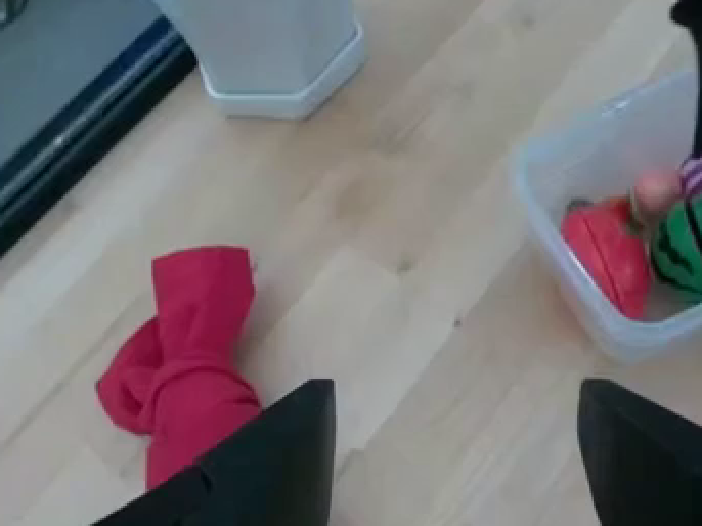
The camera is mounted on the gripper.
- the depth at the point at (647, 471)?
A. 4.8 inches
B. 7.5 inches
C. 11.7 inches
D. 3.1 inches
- D. 3.1 inches
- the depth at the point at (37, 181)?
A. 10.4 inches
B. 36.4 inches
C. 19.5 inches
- C. 19.5 inches
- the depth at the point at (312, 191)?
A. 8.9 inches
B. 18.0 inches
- B. 18.0 inches
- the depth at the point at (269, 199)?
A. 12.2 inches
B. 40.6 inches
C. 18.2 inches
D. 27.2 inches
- C. 18.2 inches
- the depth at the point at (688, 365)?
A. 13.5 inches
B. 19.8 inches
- A. 13.5 inches
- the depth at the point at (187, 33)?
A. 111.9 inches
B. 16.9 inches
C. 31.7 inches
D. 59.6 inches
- B. 16.9 inches
